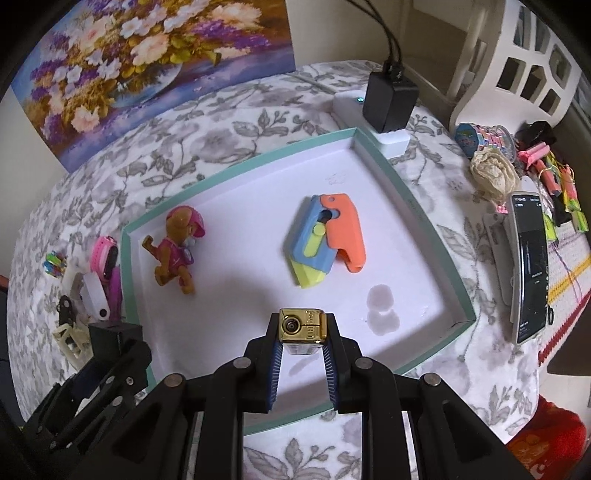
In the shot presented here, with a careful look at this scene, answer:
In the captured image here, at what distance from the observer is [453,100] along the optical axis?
261mm

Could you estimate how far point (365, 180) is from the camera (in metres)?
0.226

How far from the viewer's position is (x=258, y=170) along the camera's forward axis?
22.3 cm

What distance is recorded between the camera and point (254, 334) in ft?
0.609

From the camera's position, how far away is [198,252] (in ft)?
0.698

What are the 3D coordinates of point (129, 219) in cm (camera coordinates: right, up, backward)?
(-22.7, 5.4, -23.8)

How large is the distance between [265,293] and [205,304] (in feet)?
0.192

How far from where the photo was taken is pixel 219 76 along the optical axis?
11.53 inches

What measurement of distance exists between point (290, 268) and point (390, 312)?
9.7 centimetres

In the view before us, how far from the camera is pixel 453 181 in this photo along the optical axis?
22.4cm

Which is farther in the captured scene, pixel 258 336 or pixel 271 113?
pixel 271 113

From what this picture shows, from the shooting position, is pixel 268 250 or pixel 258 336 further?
pixel 268 250

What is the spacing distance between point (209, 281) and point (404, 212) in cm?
20.1

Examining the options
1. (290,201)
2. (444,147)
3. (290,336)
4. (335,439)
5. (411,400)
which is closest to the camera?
(411,400)

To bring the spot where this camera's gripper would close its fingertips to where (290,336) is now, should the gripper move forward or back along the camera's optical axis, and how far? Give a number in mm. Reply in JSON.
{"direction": "back", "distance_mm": 32}

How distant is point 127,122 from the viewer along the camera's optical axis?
29.7 centimetres

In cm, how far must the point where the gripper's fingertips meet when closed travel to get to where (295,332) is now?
3.2

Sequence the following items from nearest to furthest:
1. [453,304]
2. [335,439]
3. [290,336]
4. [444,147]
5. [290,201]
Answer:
[290,336] < [335,439] < [453,304] < [290,201] < [444,147]

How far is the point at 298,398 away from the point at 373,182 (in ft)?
0.729

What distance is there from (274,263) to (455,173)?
25.4 cm

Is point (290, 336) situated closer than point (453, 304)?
Yes

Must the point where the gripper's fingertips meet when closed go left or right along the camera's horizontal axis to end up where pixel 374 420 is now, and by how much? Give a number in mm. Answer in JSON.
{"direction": "right", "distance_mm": 20}

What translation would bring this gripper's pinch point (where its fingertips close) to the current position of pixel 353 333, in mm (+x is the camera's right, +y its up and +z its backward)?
(44, -25, -52)

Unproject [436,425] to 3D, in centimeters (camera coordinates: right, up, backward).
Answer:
(4.0, -4.8, -4.4)

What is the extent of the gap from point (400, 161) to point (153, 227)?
11.92 inches

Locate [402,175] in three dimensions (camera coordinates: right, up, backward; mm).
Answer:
(118, 97, -229)

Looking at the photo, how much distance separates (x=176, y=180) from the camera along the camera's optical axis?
248mm
